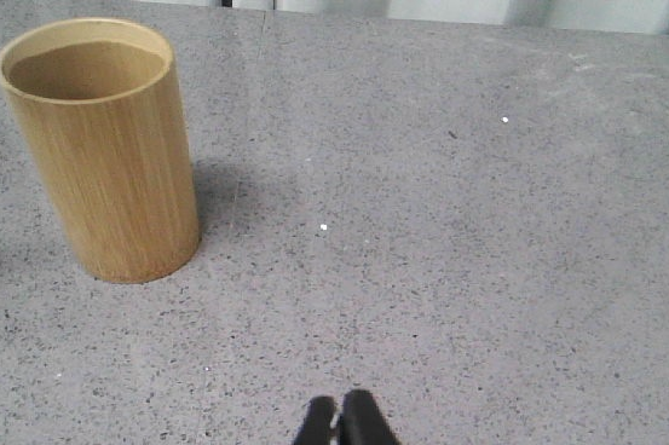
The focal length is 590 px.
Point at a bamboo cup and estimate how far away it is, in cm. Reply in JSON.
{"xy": [90, 84], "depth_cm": 33.1}
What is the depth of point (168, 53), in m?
0.296
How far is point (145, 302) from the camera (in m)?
0.355
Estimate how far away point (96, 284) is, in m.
0.362
